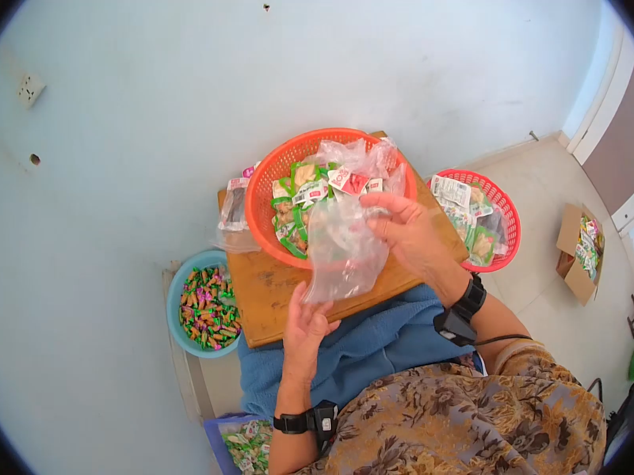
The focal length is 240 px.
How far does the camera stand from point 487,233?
0.648 meters

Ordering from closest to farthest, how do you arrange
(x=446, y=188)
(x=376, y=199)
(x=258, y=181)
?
(x=376, y=199) < (x=258, y=181) < (x=446, y=188)

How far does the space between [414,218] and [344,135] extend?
40.7 cm

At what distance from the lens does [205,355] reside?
0.875 metres

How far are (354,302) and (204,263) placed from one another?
827mm

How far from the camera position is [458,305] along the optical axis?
29.0cm

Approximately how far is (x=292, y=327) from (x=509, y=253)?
0.724 m

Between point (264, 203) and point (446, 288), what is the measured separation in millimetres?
473

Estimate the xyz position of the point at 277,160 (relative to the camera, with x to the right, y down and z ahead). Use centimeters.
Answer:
(-10.5, -20.3, 61.7)

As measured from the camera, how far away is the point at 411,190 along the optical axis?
1.637 ft

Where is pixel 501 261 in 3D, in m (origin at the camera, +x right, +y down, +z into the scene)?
(0.590, 0.081, 0.611)

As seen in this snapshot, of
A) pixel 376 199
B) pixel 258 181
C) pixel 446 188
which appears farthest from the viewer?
pixel 446 188

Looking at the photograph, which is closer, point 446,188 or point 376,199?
point 376,199

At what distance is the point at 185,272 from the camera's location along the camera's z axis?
107.2cm

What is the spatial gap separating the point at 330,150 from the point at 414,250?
1.188ft

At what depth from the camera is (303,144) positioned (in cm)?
63.1

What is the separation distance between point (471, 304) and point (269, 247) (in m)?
0.380

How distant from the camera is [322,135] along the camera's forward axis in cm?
62.9

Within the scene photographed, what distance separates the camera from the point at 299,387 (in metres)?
0.312

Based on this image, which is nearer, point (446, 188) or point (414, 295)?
point (414, 295)

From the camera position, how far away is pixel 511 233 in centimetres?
65.3

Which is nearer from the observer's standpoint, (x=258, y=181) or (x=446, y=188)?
(x=258, y=181)

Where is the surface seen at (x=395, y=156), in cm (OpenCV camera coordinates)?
(19.1, -19.6, 54.6)
